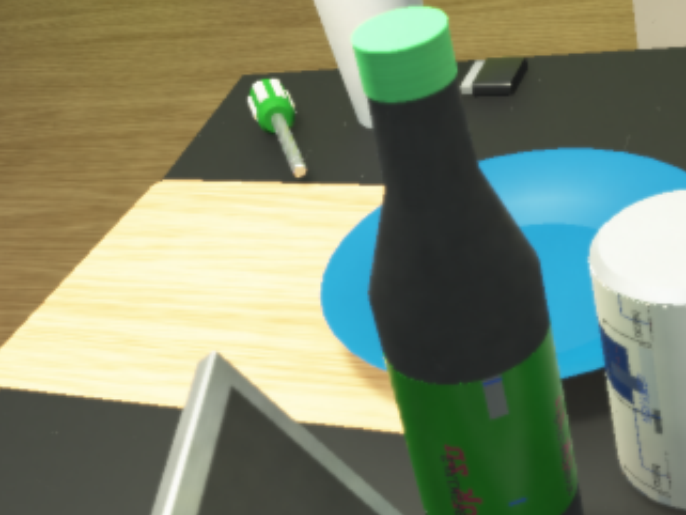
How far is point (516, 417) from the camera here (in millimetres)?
469

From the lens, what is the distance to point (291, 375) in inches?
26.74

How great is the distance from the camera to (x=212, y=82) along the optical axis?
287.8 cm

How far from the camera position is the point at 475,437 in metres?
0.470

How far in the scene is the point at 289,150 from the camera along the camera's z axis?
84.3 cm

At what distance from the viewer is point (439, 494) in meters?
0.495

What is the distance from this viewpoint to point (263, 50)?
9.701 feet
